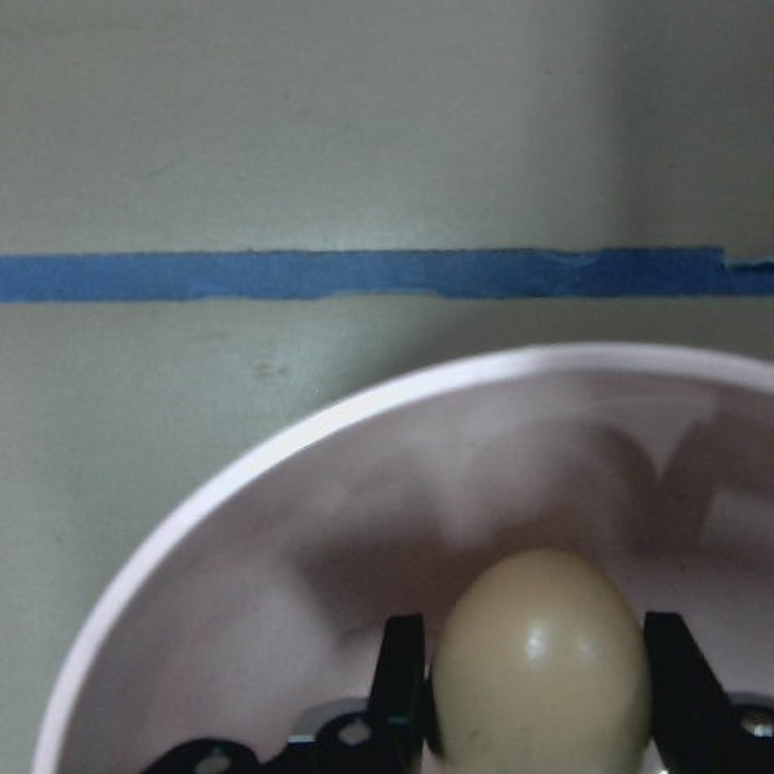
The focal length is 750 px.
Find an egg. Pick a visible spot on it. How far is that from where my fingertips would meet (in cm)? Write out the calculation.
Where the fingertips would meet: at (531, 661), depth ≈ 16.0 cm
Egg: at (539, 674), depth ≈ 13.1 cm
Forward = object depth − fingertip depth = 13.1 − 16.0 = -2.9 cm
Right of the fingertips ≈ -0.1 cm
Down from the fingertips ≈ -0.9 cm
Total distance = √(forward² + right² + down²) = √((-2.9)² + (-0.1)² + (-0.9)²) = 3.0 cm
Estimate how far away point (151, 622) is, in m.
0.112
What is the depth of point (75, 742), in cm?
10.0
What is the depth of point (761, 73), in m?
0.146
